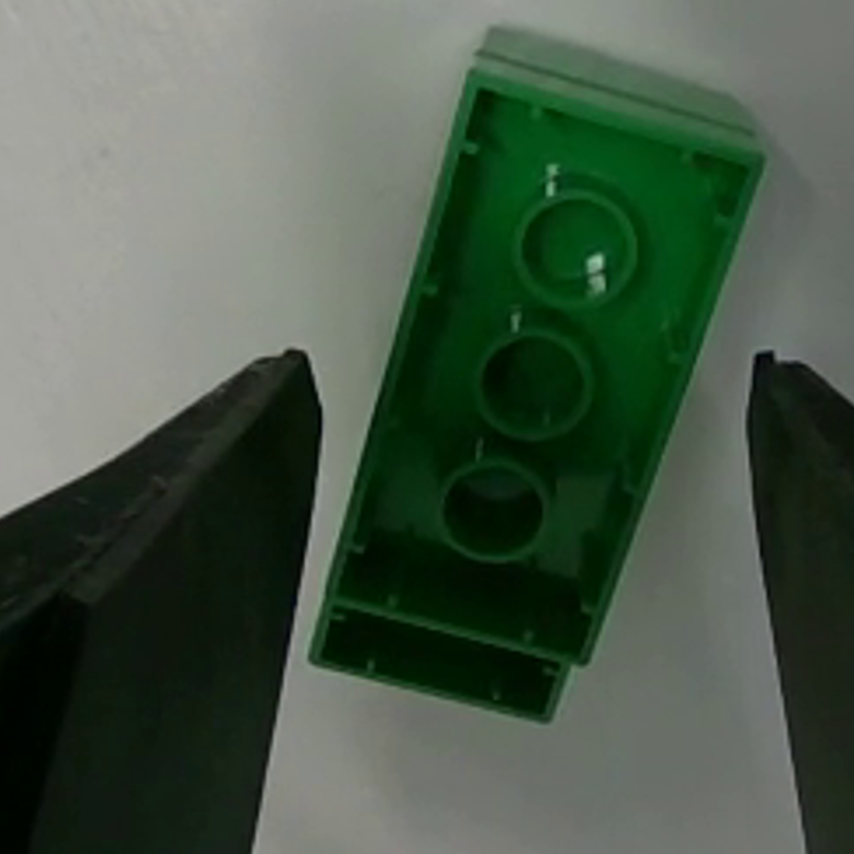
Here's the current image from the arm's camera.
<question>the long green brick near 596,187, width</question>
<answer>3.2 centimetres</answer>
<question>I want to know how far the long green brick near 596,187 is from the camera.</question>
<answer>14.6 centimetres</answer>
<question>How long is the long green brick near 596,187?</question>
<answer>8.1 centimetres</answer>
